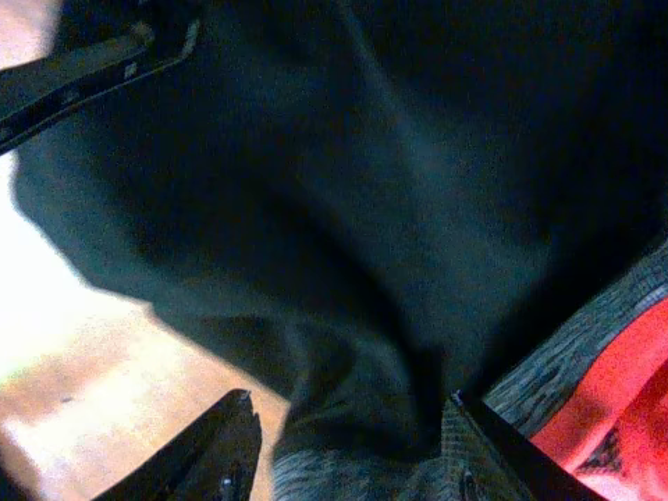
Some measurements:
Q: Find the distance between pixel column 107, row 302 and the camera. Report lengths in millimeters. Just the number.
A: 261
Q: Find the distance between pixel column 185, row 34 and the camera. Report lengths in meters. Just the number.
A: 0.110
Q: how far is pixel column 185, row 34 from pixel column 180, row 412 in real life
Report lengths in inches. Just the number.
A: 8.3
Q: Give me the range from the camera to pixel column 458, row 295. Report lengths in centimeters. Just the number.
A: 14.9
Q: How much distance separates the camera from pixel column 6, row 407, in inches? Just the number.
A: 13.0
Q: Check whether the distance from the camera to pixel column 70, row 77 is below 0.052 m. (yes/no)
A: No
